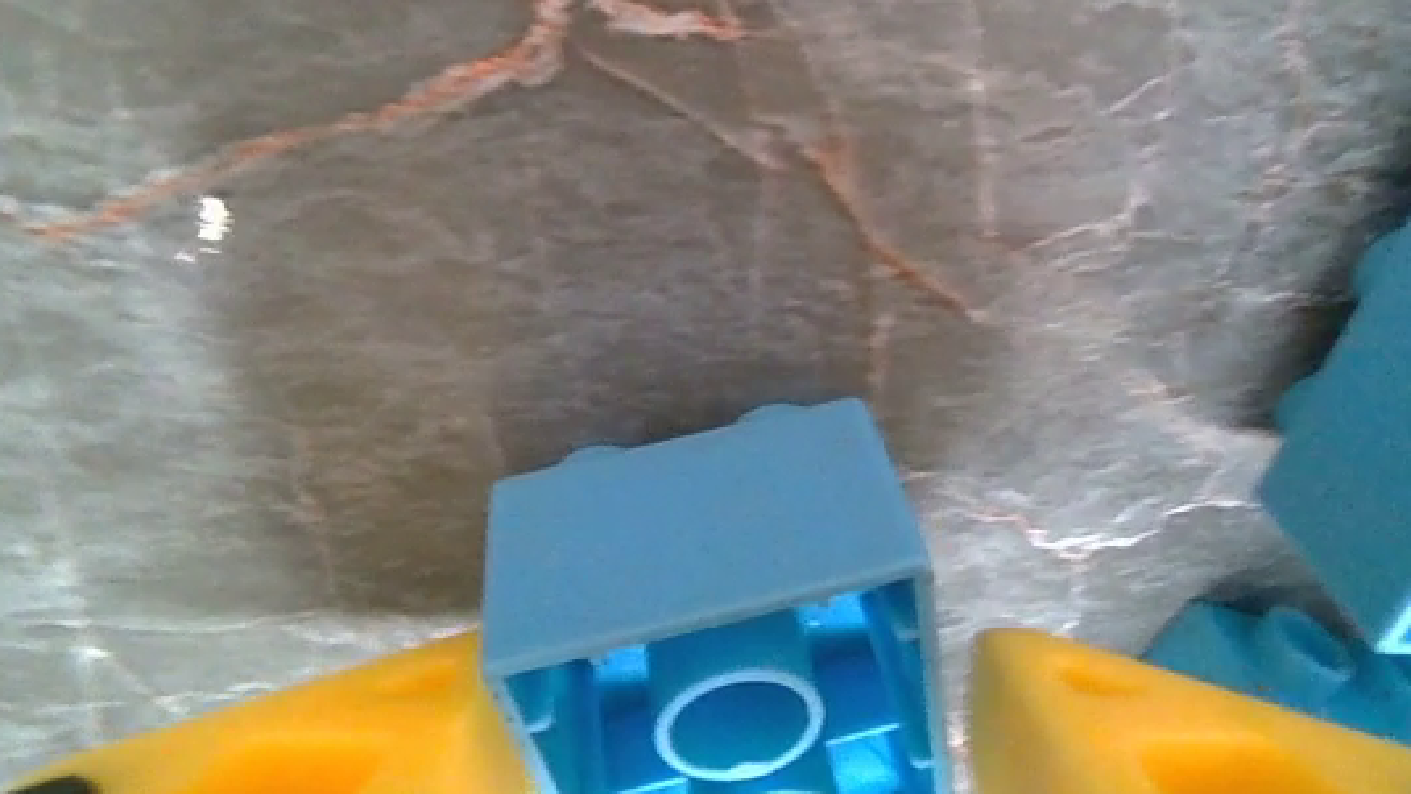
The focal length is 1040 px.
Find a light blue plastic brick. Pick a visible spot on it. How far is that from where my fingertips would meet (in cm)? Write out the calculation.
Where the fingertips would meet: pixel (751, 676), depth ≈ 9.4 cm
Light blue plastic brick: pixel (708, 605), depth ≈ 7.2 cm
Ahead = object depth - fingertip depth = 7.2 - 9.4 = -2.2 cm
Right of the fingertips ≈ -0.3 cm
Down from the fingertips ≈ -1.3 cm
Total distance = √(ahead² + right² + down²) = √((-2.2)² + (-0.3)² + (-1.3)²) = 2.6 cm
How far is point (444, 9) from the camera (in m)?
0.070
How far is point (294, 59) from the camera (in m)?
0.070
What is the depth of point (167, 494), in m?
0.087
